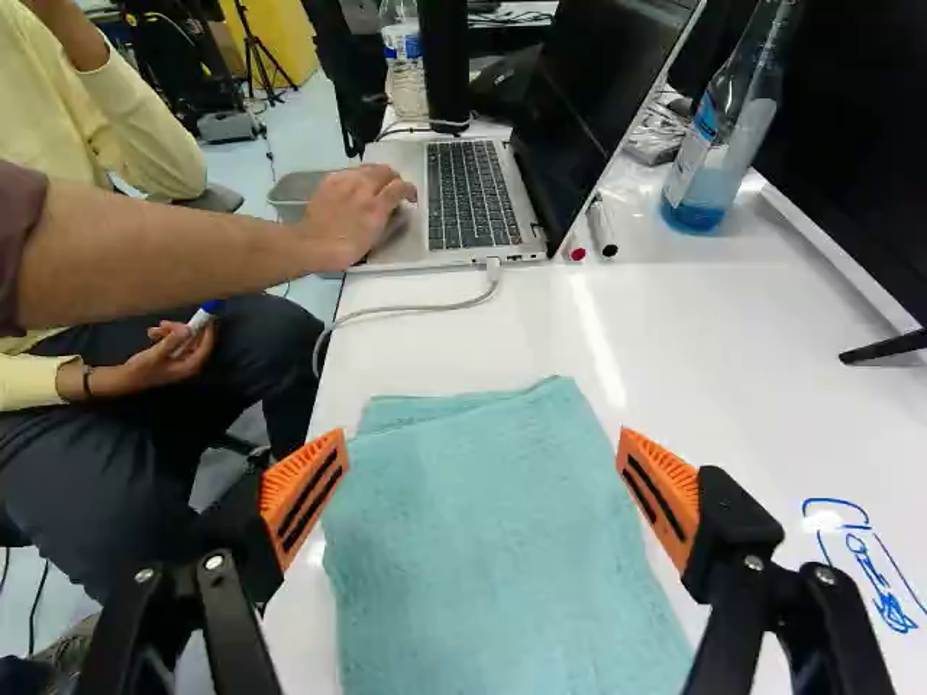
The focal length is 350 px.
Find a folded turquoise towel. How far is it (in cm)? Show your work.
Pixel: (480, 536)
Edge pixels: (325, 569), (642, 532)
Span in the image = sqrt((642 - 325)^2 + (569 - 532)^2) = 319 px
Real span: about 18.3 cm
Depth = focal length * real span / span in the image = 350 * 18.3 / 319 = 20.1 cm
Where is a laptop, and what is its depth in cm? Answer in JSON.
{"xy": [471, 197], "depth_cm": 44.0}
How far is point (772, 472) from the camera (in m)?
0.236
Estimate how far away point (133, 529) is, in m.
0.420
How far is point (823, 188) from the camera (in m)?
0.328
